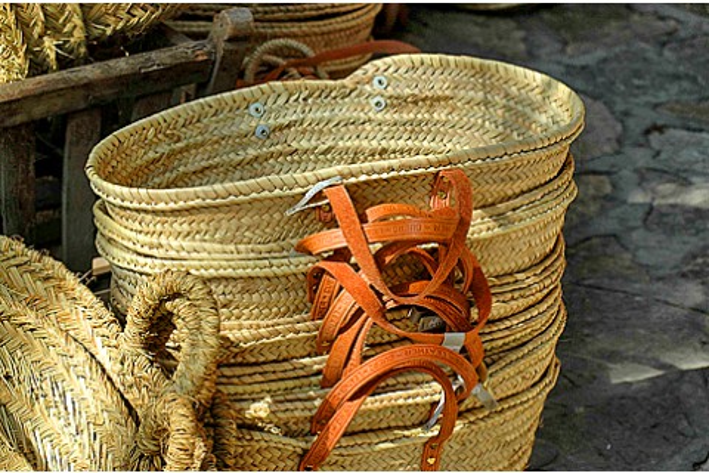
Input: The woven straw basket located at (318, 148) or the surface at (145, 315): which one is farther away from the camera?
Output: the woven straw basket located at (318, 148)
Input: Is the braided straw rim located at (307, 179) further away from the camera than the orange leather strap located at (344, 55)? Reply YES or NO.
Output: NO
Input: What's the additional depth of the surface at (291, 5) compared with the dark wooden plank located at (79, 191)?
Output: 0.32 metres
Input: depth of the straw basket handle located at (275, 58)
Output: 2.11 metres
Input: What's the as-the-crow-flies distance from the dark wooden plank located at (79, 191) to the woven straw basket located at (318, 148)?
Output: 0.26 metres
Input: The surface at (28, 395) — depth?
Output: 1.68 metres
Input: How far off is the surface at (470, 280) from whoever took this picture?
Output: 1.70 metres
